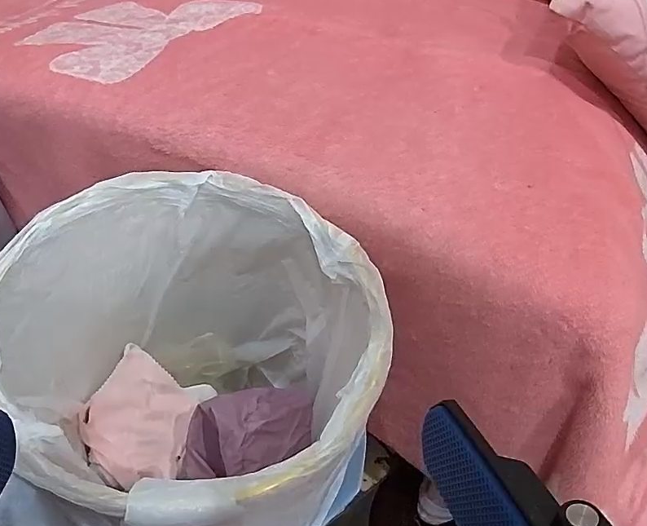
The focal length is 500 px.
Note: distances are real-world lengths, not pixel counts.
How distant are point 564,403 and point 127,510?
280 mm

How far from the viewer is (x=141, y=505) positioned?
0.612ft

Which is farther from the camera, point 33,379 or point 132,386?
point 132,386

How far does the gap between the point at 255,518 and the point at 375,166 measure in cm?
23.8

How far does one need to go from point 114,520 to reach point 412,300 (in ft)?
0.737

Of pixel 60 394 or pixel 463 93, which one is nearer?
pixel 60 394

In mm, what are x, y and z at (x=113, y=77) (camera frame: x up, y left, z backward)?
(174, 187, -414)

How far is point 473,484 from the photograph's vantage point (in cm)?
9.1

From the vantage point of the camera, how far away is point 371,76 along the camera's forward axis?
1.471 feet

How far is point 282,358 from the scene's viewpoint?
1.402 feet

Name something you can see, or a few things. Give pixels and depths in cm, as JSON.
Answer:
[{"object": "pink blanket", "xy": [380, 134], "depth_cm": 37.8}, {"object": "white plastic liner", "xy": [184, 199], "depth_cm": 35.5}]

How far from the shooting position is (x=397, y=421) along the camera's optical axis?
15.05 inches

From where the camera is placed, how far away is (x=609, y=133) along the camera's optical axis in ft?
1.461

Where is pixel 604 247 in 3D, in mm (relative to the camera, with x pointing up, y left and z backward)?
(12, -204, -323)

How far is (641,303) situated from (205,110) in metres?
0.365

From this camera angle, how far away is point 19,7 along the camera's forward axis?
0.602 meters

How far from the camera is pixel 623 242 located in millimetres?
337

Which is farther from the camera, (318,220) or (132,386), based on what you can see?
(132,386)
